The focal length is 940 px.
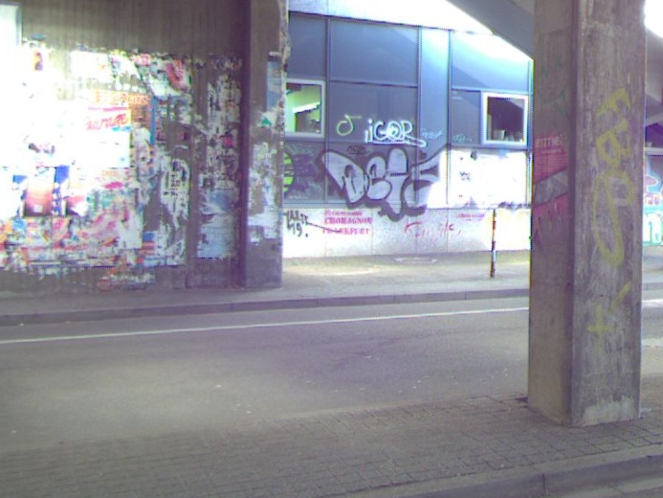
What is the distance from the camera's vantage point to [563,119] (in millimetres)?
5028

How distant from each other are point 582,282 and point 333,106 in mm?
12119

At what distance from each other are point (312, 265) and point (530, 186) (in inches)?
388

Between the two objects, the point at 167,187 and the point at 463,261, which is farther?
the point at 463,261

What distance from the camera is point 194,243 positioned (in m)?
12.9

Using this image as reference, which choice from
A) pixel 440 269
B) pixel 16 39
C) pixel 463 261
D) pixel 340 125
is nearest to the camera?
pixel 16 39

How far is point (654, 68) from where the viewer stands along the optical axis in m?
15.2

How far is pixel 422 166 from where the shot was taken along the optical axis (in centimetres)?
1748

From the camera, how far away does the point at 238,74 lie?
12.7 meters

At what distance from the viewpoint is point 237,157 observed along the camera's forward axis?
12.8m

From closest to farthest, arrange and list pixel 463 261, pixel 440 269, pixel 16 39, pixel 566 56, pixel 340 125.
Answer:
pixel 566 56, pixel 16 39, pixel 440 269, pixel 463 261, pixel 340 125

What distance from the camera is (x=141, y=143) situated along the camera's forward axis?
41.5 feet

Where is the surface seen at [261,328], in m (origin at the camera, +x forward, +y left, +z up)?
(9.69, 0.62, -0.74)

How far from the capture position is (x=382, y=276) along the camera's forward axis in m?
13.5

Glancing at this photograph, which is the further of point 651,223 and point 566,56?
point 651,223

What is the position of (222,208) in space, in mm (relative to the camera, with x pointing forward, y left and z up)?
(13001, 1341, 522)

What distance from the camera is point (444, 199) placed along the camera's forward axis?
17604 mm

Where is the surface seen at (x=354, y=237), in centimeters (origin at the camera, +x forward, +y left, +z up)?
(1720, -45, 20)

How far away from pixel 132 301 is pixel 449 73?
27.2ft

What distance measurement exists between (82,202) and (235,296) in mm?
2239

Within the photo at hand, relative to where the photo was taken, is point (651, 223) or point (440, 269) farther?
point (651, 223)

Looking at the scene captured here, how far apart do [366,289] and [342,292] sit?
322 millimetres

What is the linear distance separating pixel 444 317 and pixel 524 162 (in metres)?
4.98
